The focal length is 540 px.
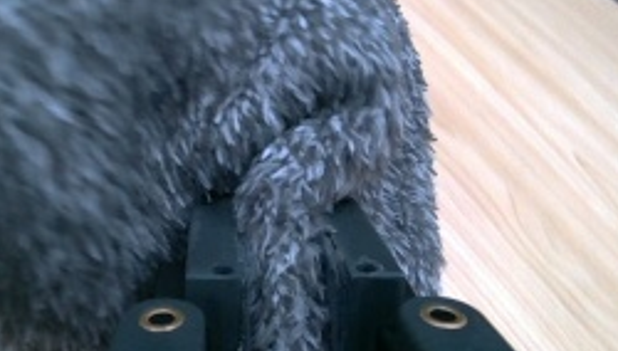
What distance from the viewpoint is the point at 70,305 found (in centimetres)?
8.3

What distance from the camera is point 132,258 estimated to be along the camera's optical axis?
0.085 m

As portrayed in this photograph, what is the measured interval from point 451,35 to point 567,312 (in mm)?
191

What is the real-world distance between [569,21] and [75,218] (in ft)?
1.392

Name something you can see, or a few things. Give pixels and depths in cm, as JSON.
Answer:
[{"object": "fuzzy grey cloth", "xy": [112, 119], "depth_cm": 8.0}]

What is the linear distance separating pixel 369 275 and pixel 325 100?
32mm

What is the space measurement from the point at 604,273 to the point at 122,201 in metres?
0.261

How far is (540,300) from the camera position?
0.839 feet

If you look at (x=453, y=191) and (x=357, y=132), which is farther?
(x=453, y=191)

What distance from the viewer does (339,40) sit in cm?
9.3

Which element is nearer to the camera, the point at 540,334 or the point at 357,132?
the point at 357,132

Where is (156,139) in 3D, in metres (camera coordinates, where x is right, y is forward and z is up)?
(-0.025, 0.085, 0.006)

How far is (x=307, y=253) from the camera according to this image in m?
0.084

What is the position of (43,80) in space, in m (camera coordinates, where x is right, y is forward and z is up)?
(-0.039, 0.074, 0.014)

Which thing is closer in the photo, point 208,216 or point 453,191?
point 208,216

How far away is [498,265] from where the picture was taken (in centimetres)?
26.0

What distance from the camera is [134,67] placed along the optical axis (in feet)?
0.265

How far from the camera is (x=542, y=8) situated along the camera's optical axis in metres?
0.424
